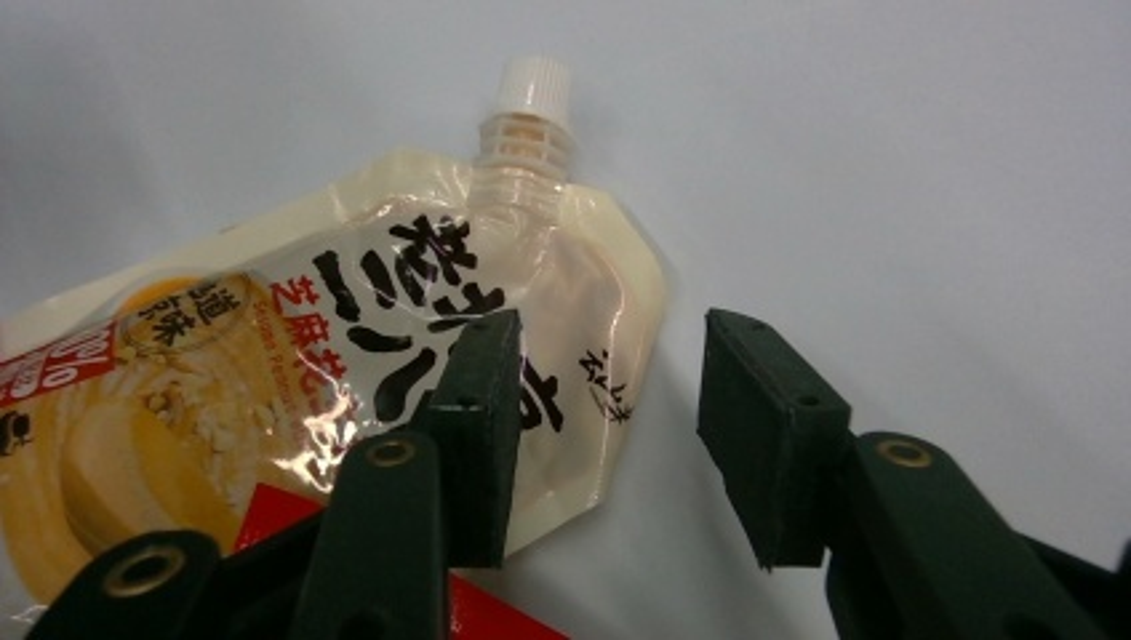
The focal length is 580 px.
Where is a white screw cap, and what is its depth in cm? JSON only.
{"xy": [534, 78], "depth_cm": 13.0}
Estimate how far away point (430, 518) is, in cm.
5.7
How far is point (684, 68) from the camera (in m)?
0.16
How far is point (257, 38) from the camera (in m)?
0.17
